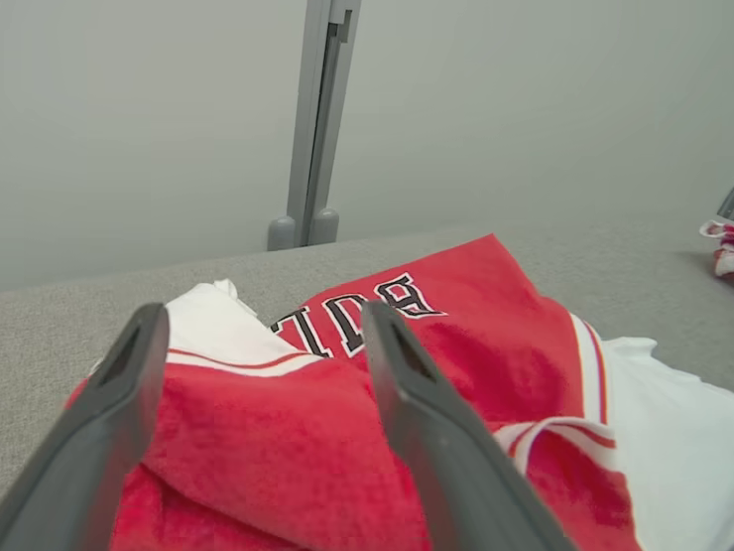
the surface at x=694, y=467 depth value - 23.2 centimetres
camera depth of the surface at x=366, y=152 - 70.6 centimetres
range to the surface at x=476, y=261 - 31.4 centimetres
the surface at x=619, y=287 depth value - 41.4 centimetres
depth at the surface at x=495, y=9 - 66.5 centimetres
